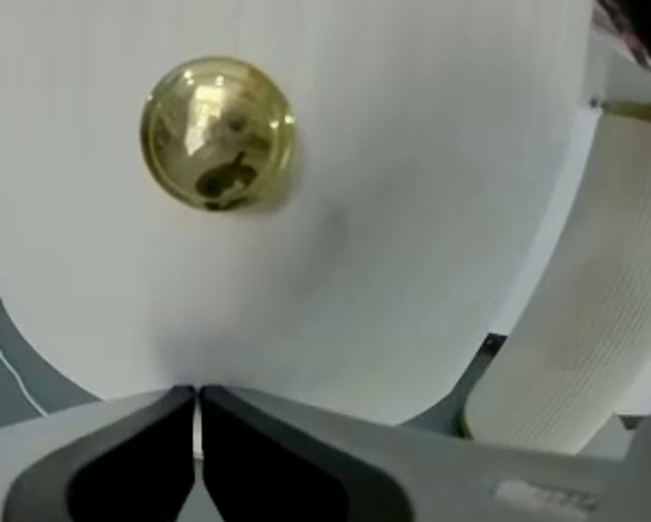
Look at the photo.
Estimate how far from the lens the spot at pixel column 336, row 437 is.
8.1 cm.
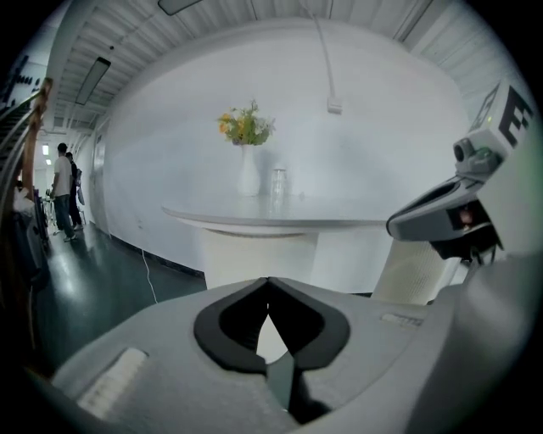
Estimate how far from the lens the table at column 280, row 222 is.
16.9 cm.
